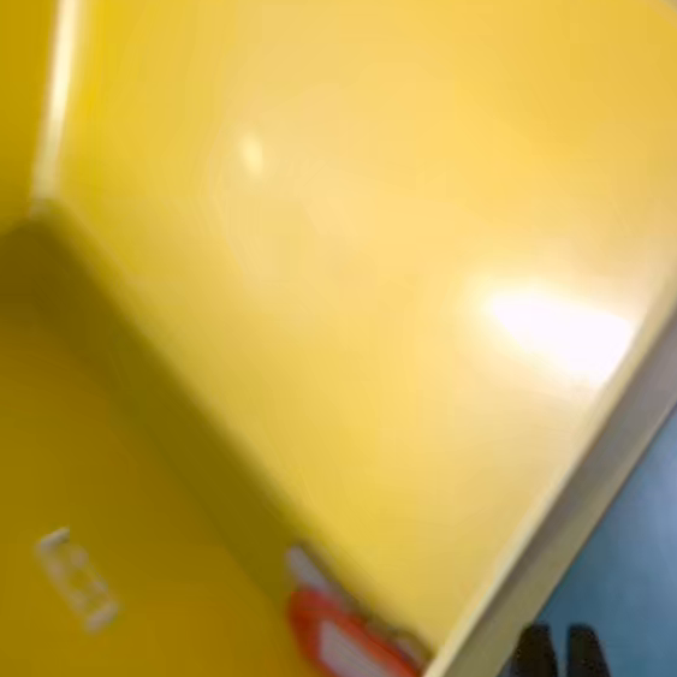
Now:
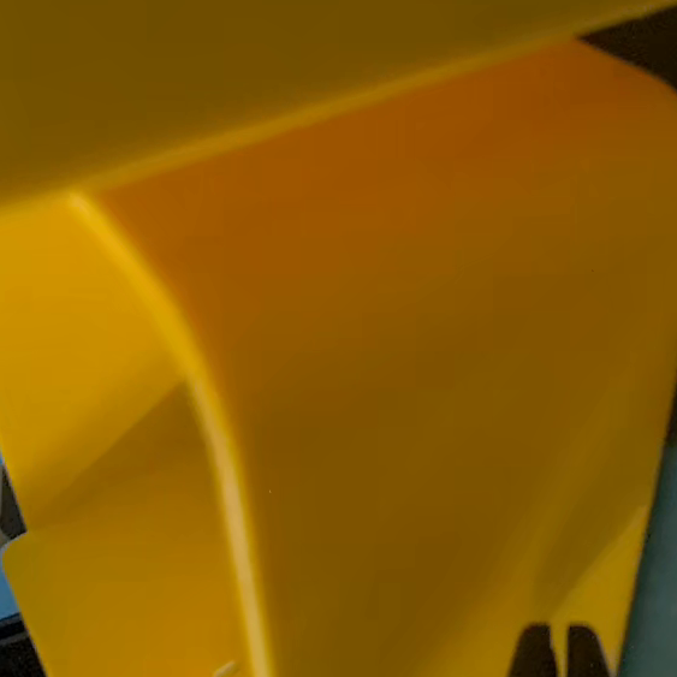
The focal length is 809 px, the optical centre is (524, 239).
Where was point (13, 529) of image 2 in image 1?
out of view
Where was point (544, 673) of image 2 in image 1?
on the gripper
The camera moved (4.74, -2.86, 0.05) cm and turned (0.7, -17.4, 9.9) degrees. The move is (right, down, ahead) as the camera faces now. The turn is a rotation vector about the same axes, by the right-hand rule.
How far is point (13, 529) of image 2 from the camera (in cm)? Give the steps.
Same point in image 1: out of view, so can't triangulate
Depth: about 28.4 cm
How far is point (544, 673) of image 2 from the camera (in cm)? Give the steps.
Same point in image 1: it moves with the camera, so can't triangulate
Depth: about 8.8 cm
